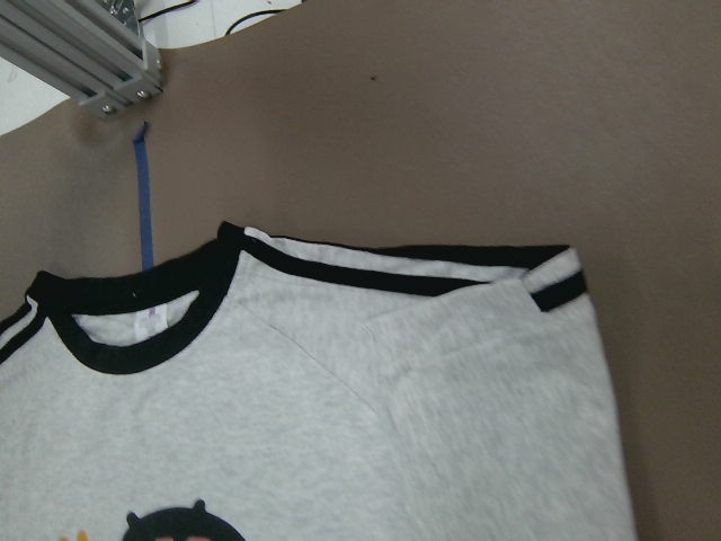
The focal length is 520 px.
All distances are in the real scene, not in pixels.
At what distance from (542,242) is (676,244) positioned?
0.208 feet

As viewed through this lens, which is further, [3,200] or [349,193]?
[3,200]

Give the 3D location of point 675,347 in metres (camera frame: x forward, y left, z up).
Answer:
(0.251, -0.151, -0.038)

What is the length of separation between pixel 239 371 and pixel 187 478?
0.245 feet

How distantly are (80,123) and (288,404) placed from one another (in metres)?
0.295

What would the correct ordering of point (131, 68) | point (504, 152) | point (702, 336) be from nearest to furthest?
point (702, 336) → point (504, 152) → point (131, 68)

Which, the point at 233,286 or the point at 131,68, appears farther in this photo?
the point at 131,68

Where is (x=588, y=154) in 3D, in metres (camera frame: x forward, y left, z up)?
(0.283, -0.123, 0.062)

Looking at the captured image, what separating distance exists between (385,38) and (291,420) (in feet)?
0.821

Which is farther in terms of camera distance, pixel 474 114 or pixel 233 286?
pixel 233 286

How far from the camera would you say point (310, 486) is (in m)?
0.299

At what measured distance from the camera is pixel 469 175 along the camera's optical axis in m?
0.304

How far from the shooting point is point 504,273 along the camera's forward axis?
0.925ft

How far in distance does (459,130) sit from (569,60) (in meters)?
0.072

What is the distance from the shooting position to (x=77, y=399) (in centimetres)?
36.9

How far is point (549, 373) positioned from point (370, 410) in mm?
99

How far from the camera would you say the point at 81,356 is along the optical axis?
14.66 inches

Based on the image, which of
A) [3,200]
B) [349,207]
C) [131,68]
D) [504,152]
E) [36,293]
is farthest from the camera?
[3,200]

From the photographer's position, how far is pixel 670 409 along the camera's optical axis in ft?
0.810

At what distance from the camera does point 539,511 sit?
0.831ft

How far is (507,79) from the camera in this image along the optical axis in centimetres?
30.7

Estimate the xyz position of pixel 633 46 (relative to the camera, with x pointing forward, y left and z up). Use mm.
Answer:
(286, -150, 122)

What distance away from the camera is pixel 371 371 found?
0.298m
